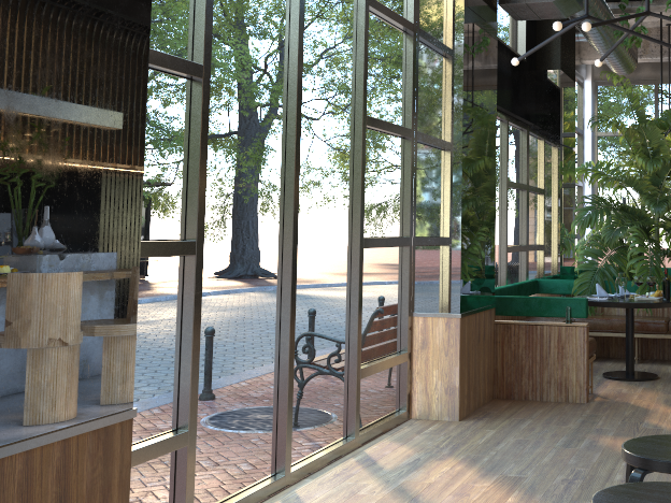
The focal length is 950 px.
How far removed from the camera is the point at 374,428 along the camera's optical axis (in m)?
6.66

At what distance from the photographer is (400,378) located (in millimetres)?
7251

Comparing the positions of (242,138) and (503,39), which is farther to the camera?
(503,39)

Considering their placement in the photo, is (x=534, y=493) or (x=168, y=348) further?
(x=534, y=493)

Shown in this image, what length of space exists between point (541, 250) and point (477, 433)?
454 cm

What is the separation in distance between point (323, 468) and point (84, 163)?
10.4 ft

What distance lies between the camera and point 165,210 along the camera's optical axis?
14.5 ft

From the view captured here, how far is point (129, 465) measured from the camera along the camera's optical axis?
353 cm

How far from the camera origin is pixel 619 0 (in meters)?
10.3

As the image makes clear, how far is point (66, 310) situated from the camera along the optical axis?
126 inches

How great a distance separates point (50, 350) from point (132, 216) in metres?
0.56

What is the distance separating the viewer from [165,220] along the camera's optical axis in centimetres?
443

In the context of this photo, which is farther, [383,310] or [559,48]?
[559,48]

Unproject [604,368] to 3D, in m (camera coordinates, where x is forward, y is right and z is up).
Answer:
(9.67, 2.74, -1.21)

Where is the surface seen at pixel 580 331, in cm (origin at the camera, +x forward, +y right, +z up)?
(775, 199, -67)

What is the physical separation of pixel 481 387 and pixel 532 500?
8.68 feet

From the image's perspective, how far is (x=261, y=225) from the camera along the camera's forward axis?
5.23m

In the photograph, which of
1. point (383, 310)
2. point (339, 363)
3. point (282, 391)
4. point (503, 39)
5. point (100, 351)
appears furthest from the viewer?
point (503, 39)

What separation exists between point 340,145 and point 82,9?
308 centimetres

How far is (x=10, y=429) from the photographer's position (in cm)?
301

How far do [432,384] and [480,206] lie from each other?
1.44 meters

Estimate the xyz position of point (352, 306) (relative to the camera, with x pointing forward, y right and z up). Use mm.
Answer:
(6352, 116, -355)

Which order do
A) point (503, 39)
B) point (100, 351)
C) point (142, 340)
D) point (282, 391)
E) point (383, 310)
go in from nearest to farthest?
point (100, 351) < point (142, 340) < point (282, 391) < point (383, 310) < point (503, 39)
